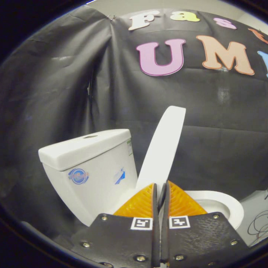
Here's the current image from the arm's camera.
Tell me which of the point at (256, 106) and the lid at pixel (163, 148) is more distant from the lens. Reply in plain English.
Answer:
The point at (256, 106).
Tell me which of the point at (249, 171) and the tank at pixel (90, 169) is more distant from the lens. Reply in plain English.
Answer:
The point at (249, 171).
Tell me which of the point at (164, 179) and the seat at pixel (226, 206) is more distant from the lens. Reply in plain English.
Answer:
The seat at pixel (226, 206).
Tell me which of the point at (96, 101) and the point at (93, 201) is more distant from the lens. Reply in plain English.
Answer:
The point at (96, 101).
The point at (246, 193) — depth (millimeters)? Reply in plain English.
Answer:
Around 507 mm.
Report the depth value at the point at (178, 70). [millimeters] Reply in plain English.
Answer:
Close to 611 mm.
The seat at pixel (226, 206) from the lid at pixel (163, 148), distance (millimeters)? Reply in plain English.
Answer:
Roughly 434 mm.
